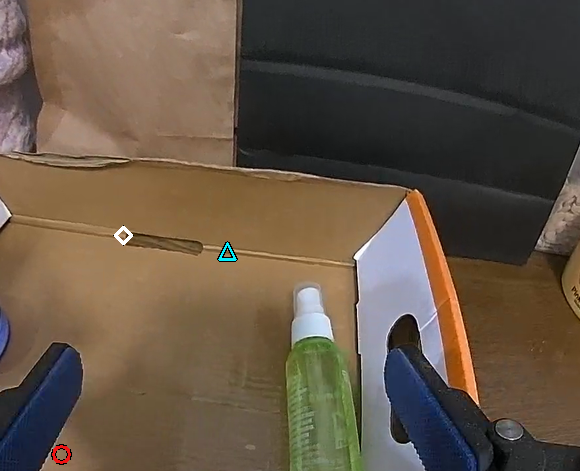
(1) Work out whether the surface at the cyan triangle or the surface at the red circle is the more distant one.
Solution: the surface at the cyan triangle
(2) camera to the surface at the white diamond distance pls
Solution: about 0.276m
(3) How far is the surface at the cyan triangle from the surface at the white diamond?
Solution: about 0.078m
